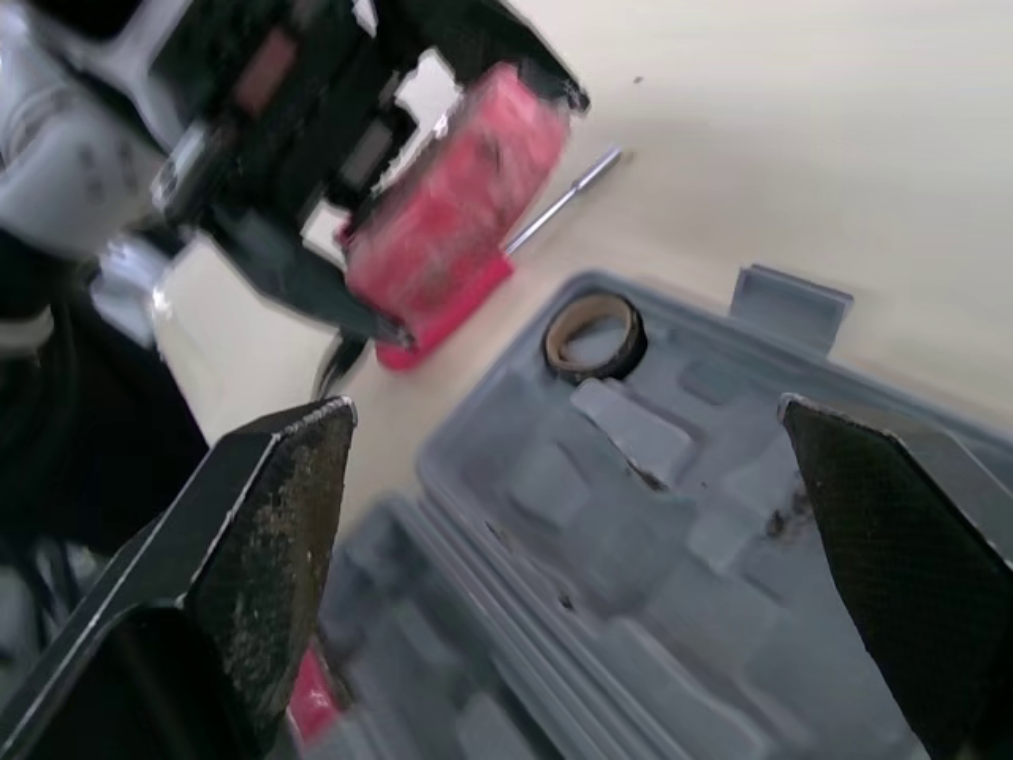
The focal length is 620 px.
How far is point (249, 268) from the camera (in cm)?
15.5
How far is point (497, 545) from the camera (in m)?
0.21
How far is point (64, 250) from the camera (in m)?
0.23
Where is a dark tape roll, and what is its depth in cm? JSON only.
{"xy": [595, 307], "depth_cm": 26.3}
